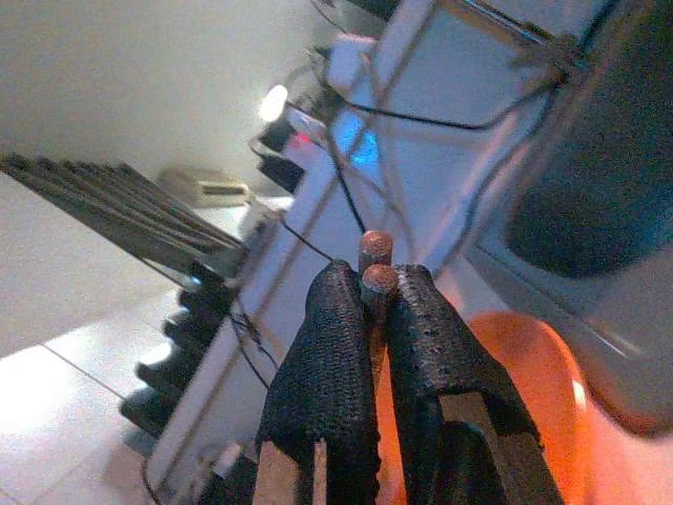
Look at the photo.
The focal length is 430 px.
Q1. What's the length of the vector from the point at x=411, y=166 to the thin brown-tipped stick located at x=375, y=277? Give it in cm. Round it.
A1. Roughly 54 centimetres.

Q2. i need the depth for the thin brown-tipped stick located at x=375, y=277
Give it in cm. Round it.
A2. The thin brown-tipped stick located at x=375, y=277 sits about 8 centimetres away.

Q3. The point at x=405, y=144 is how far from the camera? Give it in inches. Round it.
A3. It's 23 inches away.

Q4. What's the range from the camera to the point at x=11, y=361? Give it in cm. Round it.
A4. 85 centimetres, roughly.

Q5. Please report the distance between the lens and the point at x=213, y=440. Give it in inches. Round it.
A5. Roughly 29 inches.

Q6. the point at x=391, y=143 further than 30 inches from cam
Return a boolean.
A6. false

